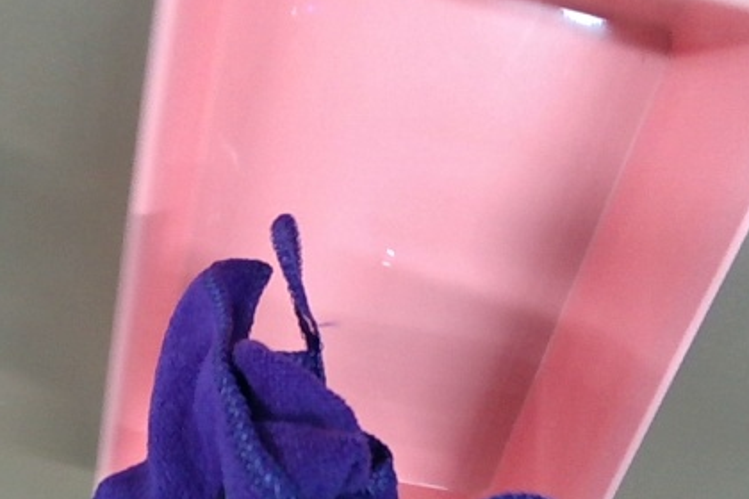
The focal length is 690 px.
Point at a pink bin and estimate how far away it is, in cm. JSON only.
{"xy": [519, 136], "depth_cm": 35.7}
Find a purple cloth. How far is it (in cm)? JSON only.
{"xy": [250, 423], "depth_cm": 14.9}
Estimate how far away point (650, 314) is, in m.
0.321
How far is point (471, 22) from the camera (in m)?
0.334
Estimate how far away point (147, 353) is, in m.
0.340
